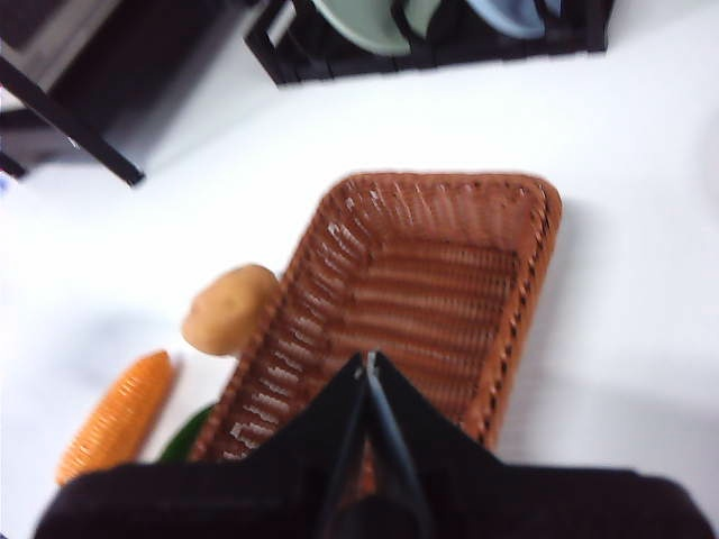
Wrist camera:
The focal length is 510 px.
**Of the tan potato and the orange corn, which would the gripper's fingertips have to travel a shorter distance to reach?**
the tan potato

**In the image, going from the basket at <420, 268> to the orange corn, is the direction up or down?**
down

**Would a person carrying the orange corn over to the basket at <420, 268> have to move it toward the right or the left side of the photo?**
right

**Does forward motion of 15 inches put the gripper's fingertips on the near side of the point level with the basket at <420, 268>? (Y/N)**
N

